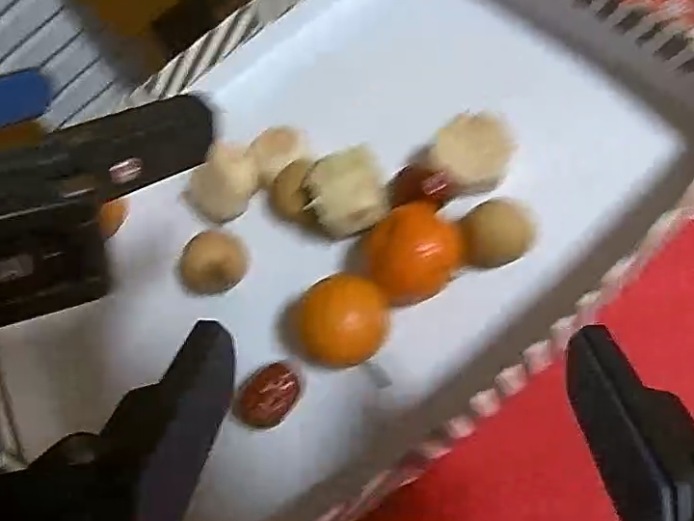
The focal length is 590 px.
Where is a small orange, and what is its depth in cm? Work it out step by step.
Location: (415, 249)
Endpoints: (380, 286), (446, 220)
Size in pixels = sqrt((446 - 380)^2 + (286 - 220)^2) = 93 px
Actual size ≈ 3.3 cm
Depth = focal length * actual size / size in pixels = 590 * 3.3 / 93 = 20.9 cm
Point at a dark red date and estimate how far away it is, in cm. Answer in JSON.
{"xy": [271, 393], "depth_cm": 20.1}
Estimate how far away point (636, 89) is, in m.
0.242
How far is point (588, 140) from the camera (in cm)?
23.8
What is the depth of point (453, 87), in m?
0.273
